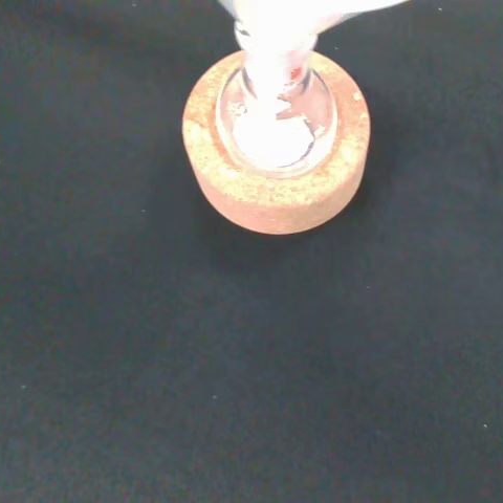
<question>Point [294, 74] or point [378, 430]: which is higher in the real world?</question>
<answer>Point [294, 74]</answer>
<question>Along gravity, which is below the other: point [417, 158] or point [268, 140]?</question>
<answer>Point [417, 158]</answer>
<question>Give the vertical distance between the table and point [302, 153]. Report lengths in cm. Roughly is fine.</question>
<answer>3 cm</answer>
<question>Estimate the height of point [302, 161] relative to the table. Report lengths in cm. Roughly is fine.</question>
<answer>3 cm</answer>
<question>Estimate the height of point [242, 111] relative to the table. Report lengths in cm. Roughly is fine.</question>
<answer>5 cm</answer>
